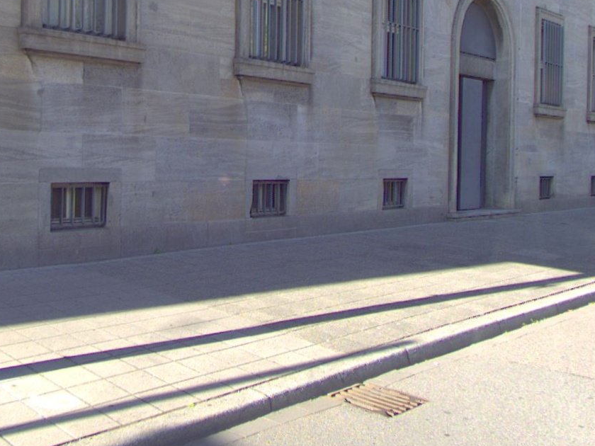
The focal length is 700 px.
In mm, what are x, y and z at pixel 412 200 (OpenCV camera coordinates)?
(2024, -413, 13442)

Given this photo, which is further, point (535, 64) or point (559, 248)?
point (535, 64)

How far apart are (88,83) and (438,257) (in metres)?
5.07

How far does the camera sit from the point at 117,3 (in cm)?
796

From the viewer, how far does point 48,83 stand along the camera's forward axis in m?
7.39

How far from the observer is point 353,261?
356 inches

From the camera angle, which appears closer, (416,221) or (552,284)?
(552,284)

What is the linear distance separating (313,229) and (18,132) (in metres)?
5.25

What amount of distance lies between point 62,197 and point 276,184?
3.92 metres

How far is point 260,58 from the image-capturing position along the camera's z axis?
985 cm

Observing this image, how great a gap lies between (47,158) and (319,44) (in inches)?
204

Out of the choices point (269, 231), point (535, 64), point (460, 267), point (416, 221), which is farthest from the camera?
point (535, 64)

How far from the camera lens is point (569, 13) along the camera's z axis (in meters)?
18.5

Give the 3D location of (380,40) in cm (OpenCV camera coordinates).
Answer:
(137, -300, 1228)

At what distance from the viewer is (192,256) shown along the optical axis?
8.52 metres

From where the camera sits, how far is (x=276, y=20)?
1017 cm

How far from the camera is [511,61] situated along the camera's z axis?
1633cm

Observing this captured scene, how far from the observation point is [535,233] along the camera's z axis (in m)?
13.1

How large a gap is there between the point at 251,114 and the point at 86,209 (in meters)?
2.97

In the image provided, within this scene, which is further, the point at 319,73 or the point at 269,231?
the point at 319,73

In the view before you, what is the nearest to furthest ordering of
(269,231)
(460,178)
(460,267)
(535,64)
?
(460,267), (269,231), (460,178), (535,64)

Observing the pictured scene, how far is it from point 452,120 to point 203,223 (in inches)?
270

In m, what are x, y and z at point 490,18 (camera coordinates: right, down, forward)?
(4.07, -4.27, 15.90)
